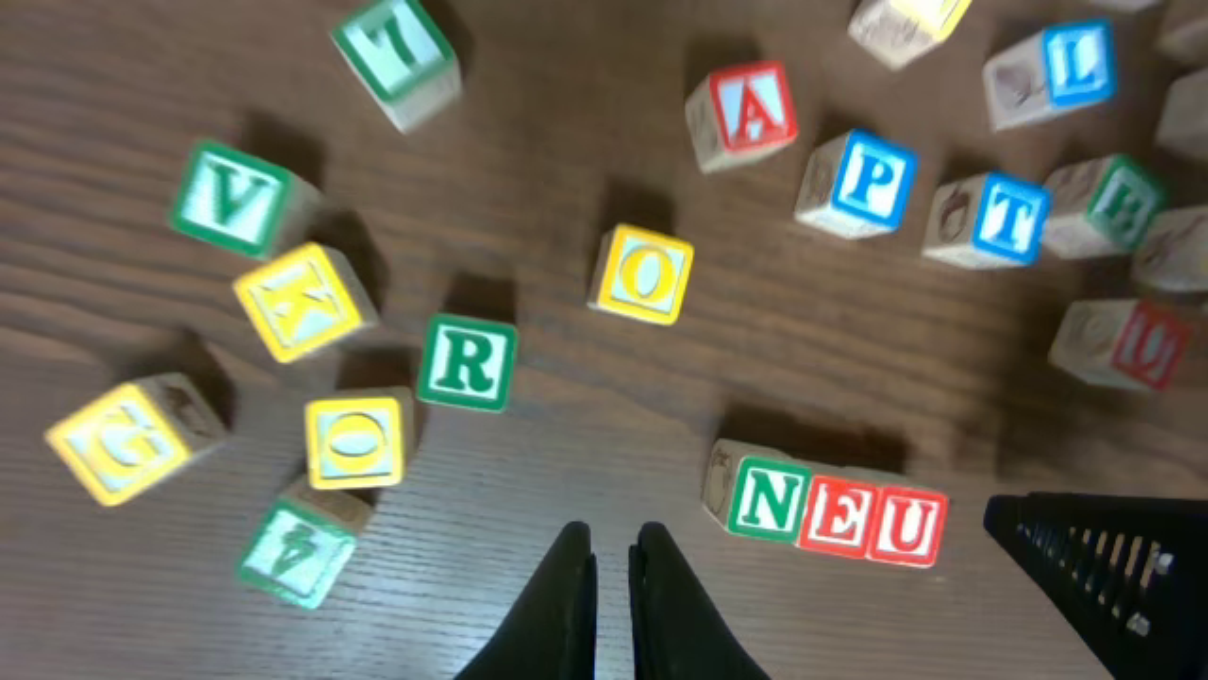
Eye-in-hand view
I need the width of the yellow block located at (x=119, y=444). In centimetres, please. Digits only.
3.1
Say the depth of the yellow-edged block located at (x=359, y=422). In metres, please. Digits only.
0.203
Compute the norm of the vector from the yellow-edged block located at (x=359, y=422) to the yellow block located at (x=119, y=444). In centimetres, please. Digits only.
7.3
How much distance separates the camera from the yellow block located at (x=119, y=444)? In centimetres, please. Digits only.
19.2
